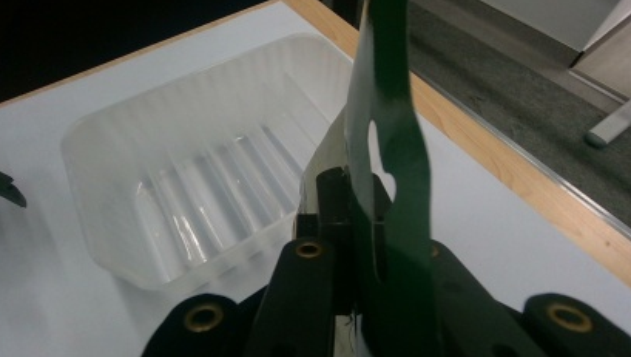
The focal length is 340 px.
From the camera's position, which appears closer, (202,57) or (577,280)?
(577,280)

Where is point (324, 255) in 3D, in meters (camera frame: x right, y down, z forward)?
(0.002, 0.017, 0.073)

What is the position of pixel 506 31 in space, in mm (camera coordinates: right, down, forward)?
(851, -652, 1475)

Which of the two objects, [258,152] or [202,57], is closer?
[258,152]

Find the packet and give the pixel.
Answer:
(386, 146)

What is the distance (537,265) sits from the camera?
0.290 meters

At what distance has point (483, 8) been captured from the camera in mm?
1504

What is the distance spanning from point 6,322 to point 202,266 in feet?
0.570

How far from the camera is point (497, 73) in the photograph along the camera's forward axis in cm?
135.0

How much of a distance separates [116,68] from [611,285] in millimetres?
585

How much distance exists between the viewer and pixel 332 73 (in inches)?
12.77

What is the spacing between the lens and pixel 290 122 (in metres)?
0.367

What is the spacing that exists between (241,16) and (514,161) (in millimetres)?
422

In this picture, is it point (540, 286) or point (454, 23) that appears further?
point (454, 23)

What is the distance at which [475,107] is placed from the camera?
1.255 m

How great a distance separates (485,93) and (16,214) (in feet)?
4.609

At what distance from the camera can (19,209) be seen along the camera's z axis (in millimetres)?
321

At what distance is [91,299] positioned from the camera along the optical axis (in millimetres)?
277
